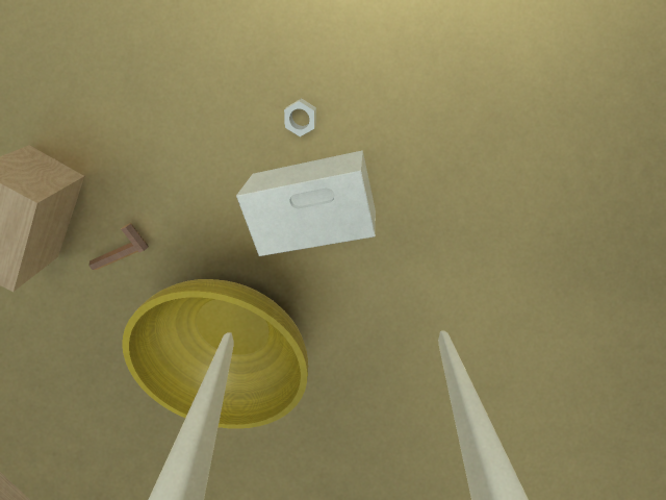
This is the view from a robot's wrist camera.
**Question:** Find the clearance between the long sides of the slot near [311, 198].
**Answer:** 0.8 centimeters

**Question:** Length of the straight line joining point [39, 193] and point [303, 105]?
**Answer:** 15.3 centimeters

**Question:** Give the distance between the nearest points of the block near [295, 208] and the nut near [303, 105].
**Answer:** 1.7 centimeters

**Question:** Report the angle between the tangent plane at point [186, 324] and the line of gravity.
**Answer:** 61 deg

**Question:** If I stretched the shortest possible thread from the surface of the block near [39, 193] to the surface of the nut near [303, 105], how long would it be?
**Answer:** 13.5 centimeters

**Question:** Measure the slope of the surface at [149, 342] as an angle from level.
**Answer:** 62 deg

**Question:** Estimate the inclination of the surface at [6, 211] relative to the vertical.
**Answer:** 90 deg

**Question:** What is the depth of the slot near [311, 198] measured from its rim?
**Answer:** 0.3 centimeters

